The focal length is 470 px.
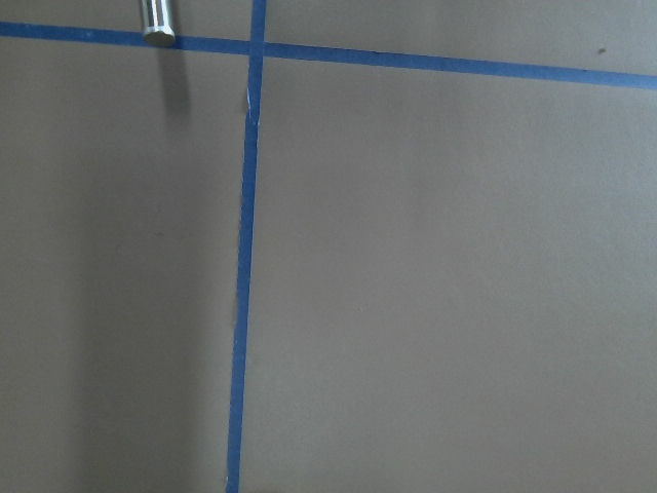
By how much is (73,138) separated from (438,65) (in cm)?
27.1

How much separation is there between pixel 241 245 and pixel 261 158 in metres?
0.066

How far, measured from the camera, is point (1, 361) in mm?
344

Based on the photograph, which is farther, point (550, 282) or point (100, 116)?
point (550, 282)

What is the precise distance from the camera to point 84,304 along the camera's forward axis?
0.346 metres

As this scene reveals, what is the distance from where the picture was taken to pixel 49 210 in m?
0.341

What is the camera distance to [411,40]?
35.2 cm

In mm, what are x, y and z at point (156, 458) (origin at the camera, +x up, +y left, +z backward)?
(-160, 130, -356)

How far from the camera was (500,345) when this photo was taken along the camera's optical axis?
368 mm

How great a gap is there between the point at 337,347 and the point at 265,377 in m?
0.058

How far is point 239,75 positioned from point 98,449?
0.969 feet

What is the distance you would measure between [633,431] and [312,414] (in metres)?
0.259

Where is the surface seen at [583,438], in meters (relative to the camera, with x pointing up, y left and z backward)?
(-0.154, -0.202, -0.377)

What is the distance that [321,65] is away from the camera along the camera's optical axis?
34.8 centimetres

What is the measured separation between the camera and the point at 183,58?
1.121 ft

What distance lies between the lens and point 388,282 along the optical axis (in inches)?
14.17

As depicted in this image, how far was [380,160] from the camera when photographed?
0.355 m

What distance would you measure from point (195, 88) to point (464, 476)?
1.176 ft

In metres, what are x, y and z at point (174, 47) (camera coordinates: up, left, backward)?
(0.142, 0.112, -0.341)

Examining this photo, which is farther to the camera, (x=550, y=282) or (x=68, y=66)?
(x=550, y=282)
